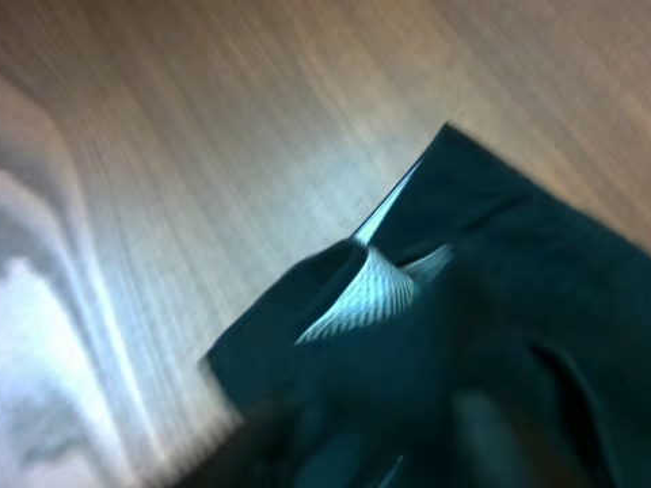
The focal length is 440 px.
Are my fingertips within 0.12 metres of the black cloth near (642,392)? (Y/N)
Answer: N
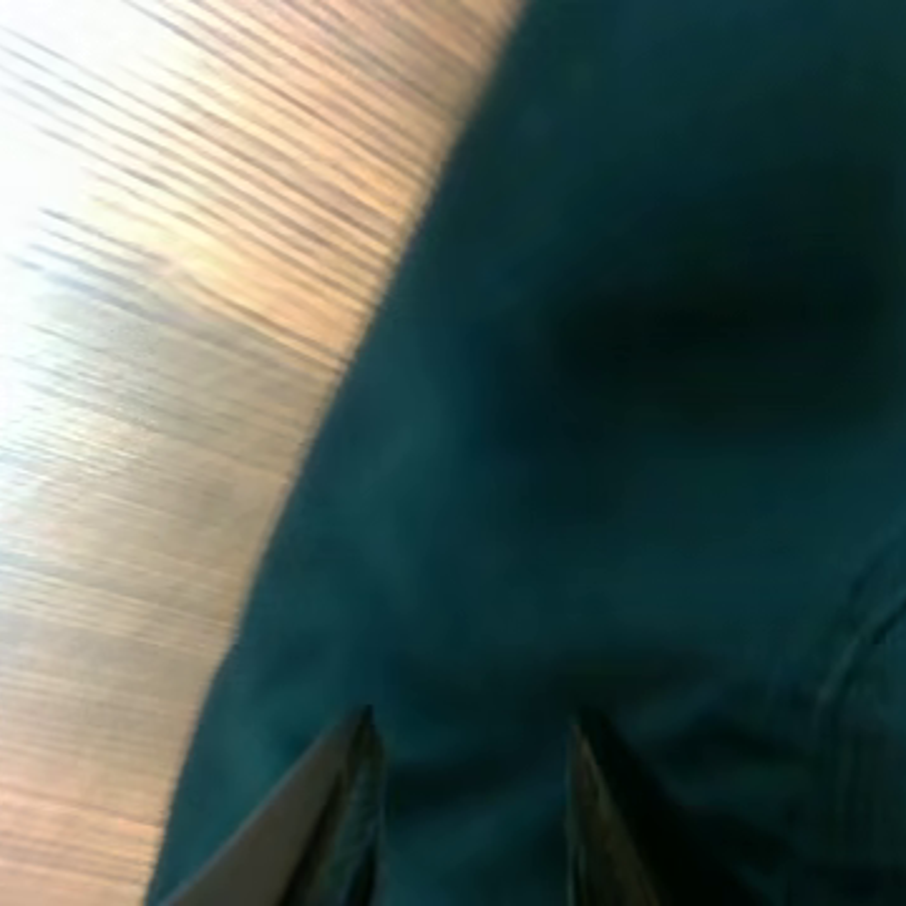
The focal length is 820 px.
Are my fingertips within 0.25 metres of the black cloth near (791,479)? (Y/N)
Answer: Y
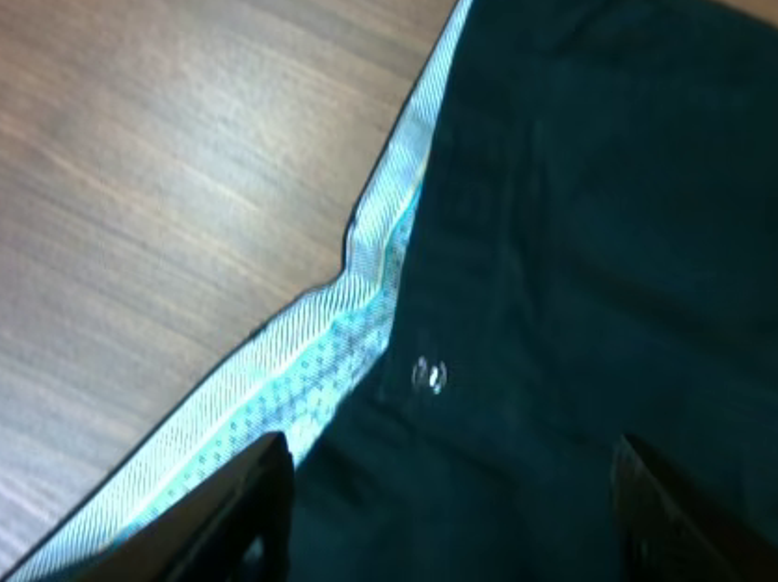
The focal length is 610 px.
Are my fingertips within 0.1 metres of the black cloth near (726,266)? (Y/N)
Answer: N
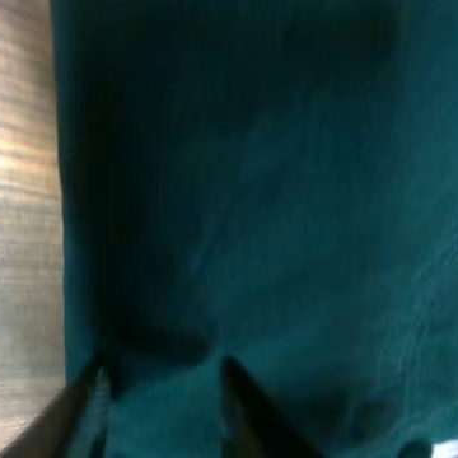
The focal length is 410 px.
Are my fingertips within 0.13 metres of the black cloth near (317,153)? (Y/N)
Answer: Y
